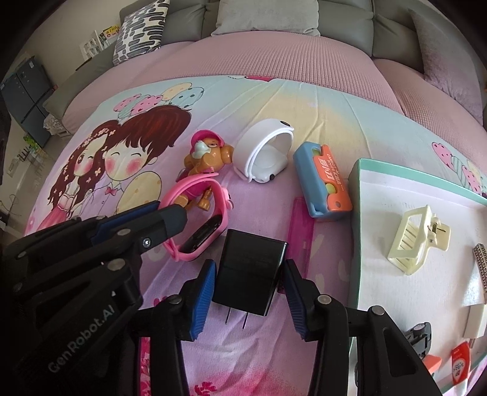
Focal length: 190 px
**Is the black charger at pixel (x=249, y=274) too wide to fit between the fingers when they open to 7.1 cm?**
No

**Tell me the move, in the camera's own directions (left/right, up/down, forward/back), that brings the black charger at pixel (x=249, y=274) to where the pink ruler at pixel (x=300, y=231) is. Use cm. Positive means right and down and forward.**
+4.0, -2.3, +3.1

